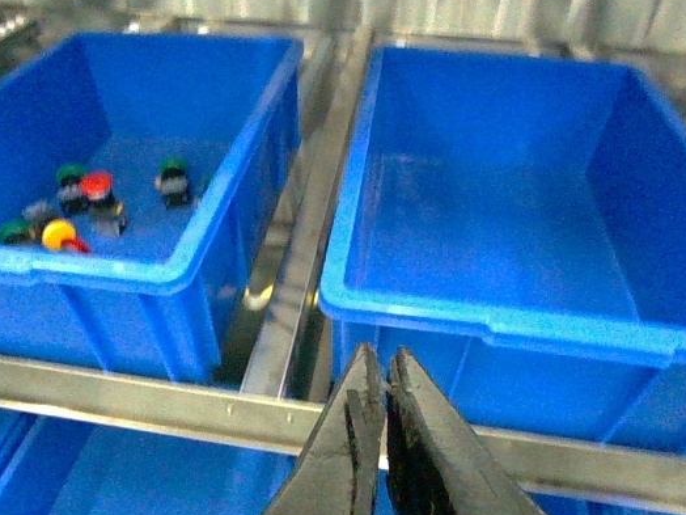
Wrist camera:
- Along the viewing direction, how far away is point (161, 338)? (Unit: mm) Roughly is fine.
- 435 millimetres
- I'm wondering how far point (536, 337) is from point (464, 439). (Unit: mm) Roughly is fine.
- 294 millimetres
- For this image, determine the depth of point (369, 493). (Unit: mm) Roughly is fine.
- 68 millimetres
